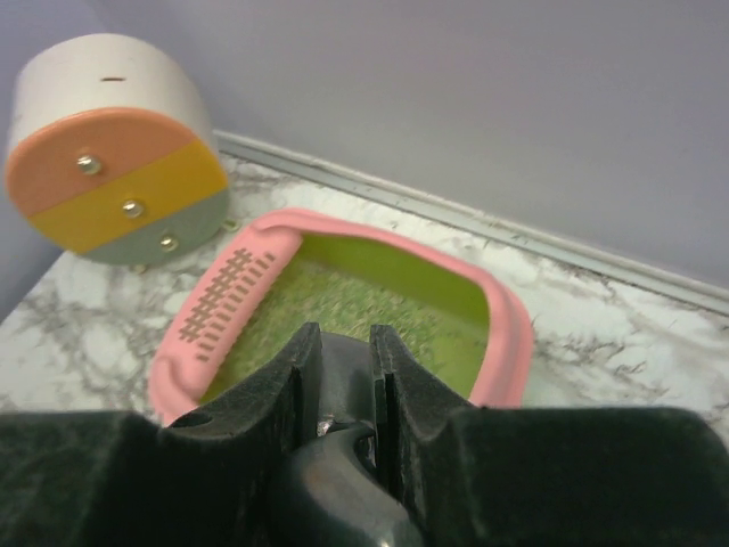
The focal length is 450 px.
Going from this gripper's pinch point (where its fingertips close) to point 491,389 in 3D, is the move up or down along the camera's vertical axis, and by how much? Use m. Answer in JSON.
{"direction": "down", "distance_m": 0.069}

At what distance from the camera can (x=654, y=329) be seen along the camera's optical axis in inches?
18.80

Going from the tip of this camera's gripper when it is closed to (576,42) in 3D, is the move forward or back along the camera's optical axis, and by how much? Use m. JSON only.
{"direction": "forward", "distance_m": 0.202}

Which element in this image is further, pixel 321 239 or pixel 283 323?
pixel 283 323

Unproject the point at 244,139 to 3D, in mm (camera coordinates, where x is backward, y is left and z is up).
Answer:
(-753, 206, 229)

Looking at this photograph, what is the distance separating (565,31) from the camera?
1.140 feet

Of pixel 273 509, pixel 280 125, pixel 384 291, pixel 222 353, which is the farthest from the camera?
pixel 280 125

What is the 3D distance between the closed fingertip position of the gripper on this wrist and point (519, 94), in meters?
0.361

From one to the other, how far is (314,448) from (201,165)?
51.4 centimetres

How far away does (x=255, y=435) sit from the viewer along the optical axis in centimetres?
7.3

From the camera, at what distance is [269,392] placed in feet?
0.299

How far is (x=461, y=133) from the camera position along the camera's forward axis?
499 millimetres

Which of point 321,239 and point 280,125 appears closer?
point 321,239

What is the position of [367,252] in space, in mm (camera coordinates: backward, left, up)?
(-522, -1, 27)

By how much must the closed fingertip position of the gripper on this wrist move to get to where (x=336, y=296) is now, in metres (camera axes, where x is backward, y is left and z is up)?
(-0.418, 0.031, -0.009)

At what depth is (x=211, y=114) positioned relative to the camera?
75.1 cm

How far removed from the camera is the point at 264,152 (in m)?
0.735

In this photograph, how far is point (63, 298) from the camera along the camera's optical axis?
26.33 inches

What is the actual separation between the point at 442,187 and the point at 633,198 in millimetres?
229

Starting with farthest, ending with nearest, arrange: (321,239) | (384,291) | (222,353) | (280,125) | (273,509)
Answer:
(280,125) > (384,291) > (321,239) > (222,353) > (273,509)

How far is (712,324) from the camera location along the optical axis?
468 millimetres

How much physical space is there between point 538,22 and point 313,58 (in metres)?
0.263

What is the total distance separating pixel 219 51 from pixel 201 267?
295mm

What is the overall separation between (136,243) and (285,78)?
0.953 feet

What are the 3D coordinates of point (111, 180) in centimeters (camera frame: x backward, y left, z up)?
(-50.1, 28.8, 10.7)

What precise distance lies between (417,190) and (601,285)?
0.267m
